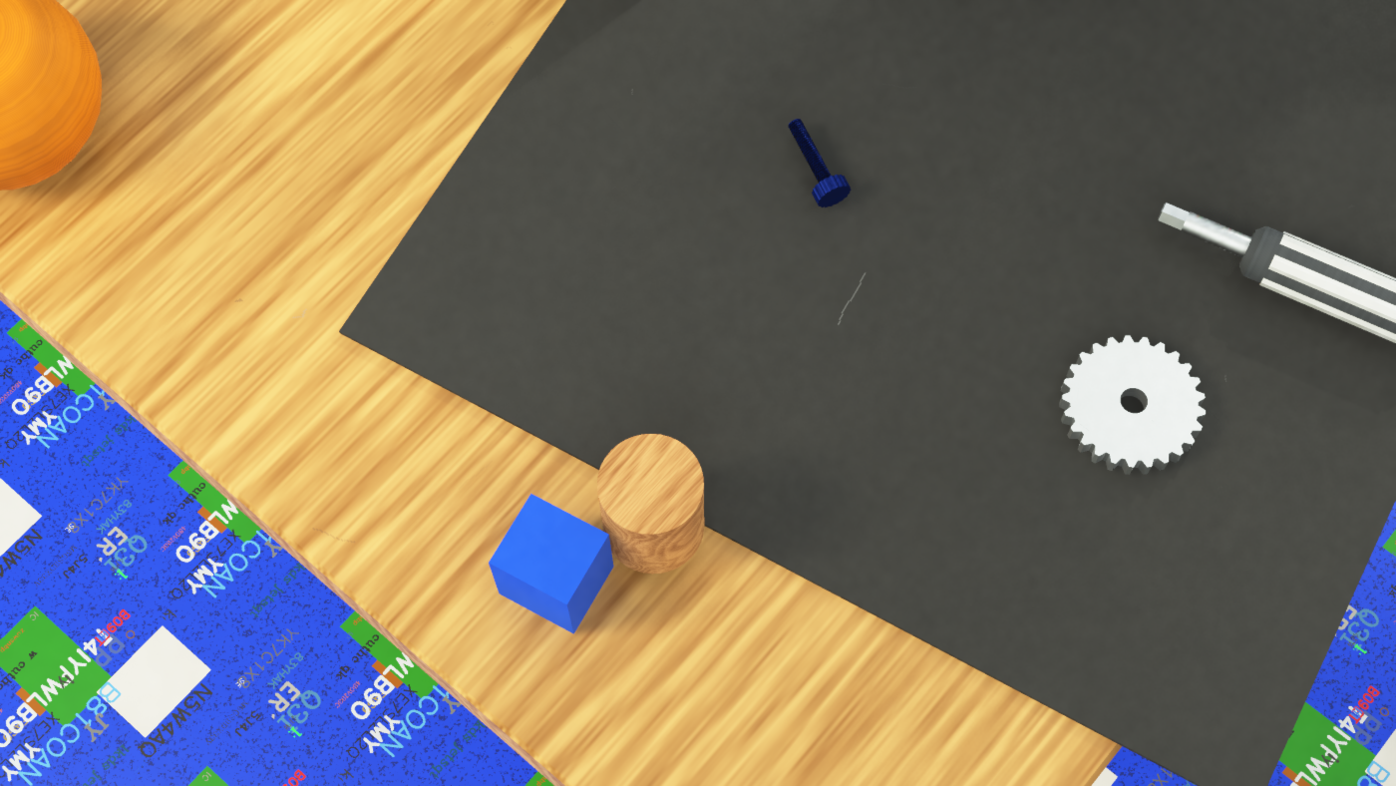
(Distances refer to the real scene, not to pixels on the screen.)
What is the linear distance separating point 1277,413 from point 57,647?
0.897m

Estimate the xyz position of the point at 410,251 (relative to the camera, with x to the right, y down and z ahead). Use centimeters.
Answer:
(-11.2, -5.5, 77.6)

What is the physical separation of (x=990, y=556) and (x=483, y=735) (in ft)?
2.174

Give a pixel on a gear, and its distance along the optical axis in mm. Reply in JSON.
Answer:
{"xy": [1123, 428], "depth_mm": 737}

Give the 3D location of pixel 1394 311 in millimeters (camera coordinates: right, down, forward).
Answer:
(260, -30, 741)

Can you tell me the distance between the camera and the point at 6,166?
74.5cm

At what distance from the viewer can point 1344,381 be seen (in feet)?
2.469

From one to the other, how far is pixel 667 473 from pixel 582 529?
0.036 meters

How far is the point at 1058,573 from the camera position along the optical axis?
2.376 ft

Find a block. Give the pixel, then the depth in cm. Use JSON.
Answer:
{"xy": [551, 563], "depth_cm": 69.0}

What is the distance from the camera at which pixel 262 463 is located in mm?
745

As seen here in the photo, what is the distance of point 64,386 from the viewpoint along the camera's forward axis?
1.416 meters

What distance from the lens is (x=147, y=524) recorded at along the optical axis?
137.6cm

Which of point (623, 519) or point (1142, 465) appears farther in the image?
point (1142, 465)

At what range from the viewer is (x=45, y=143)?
74.7 cm

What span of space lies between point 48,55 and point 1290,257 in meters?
0.471

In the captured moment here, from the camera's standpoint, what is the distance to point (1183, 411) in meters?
0.740

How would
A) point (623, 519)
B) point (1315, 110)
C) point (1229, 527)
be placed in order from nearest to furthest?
point (623, 519), point (1229, 527), point (1315, 110)

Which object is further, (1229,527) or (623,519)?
(1229,527)
